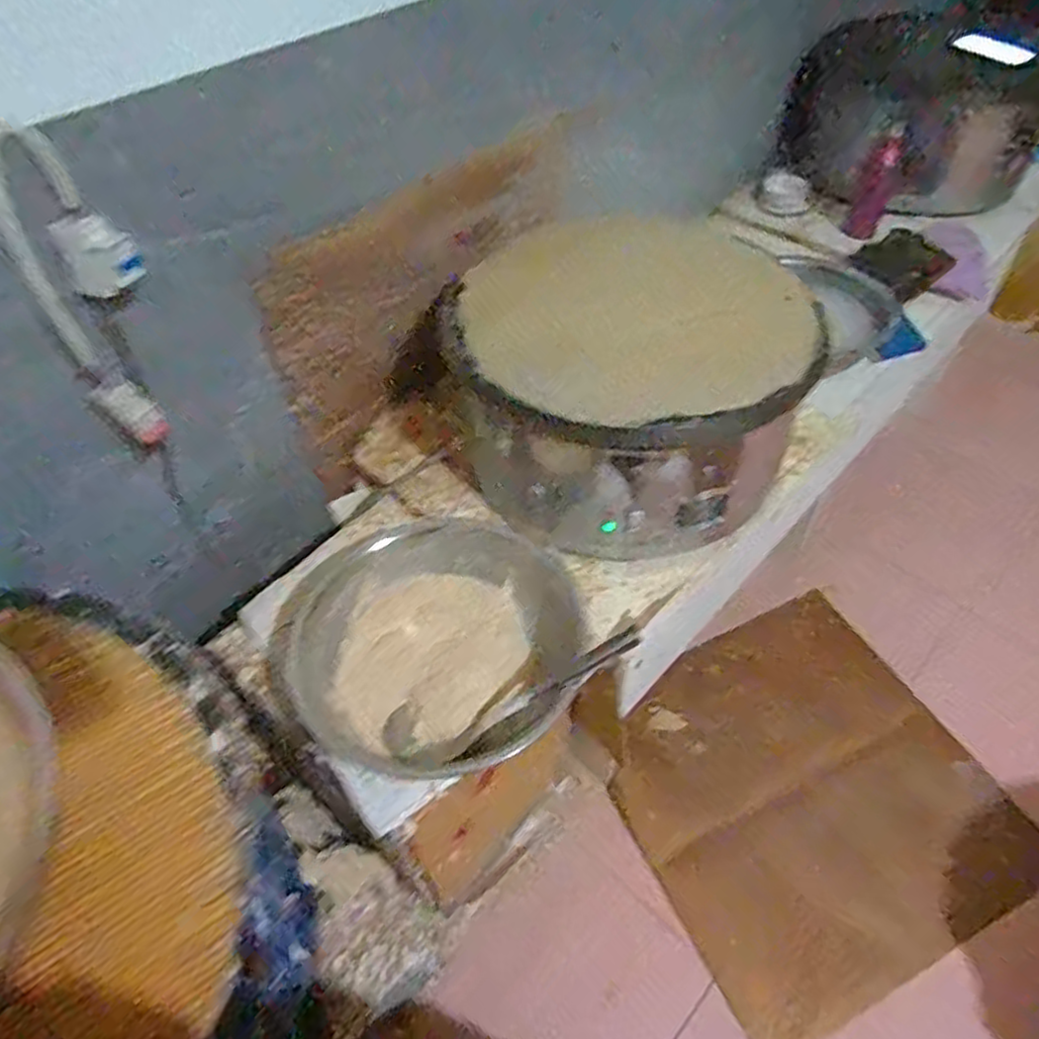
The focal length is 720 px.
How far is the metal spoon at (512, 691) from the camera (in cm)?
89.6
